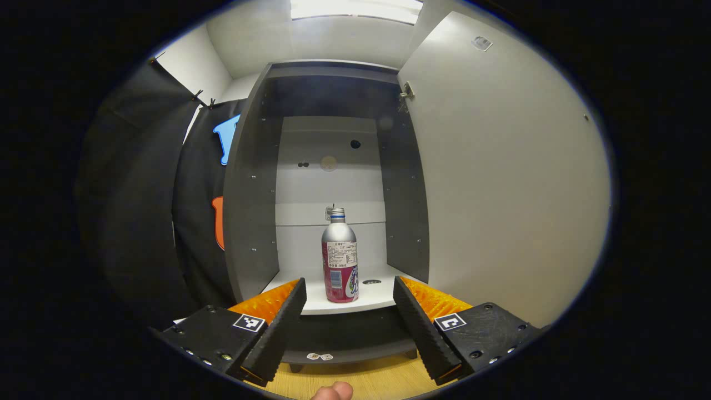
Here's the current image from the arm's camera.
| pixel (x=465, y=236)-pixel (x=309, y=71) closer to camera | pixel (x=465, y=236) |
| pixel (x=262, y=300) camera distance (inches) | 3.8 |
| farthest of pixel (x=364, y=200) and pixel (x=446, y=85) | pixel (x=364, y=200) |
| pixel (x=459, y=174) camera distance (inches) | 9.0 |
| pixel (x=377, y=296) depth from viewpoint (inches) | 11.8 |
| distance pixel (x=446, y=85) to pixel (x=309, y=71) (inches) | 12.8 |
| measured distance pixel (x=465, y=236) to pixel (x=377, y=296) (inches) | 8.3 |
